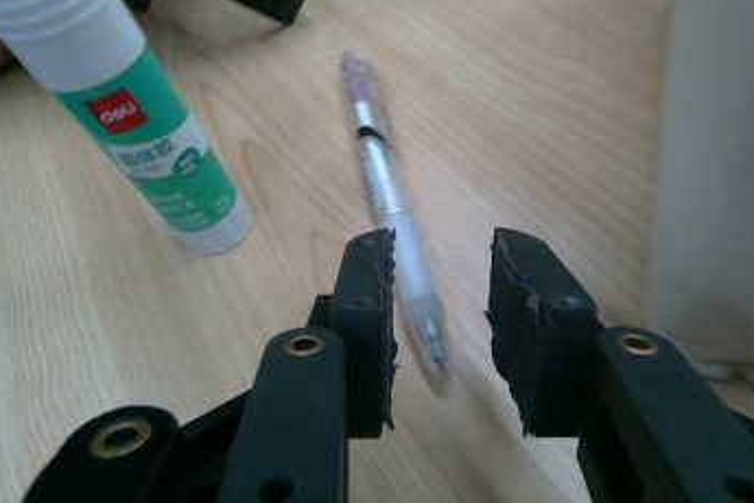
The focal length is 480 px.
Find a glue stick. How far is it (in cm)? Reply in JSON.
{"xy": [64, 25], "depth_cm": 9.5}
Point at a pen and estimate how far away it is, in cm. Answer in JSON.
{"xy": [418, 298], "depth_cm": 14.1}
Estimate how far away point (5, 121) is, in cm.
22.1
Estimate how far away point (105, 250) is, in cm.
17.0
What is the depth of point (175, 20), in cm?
25.2
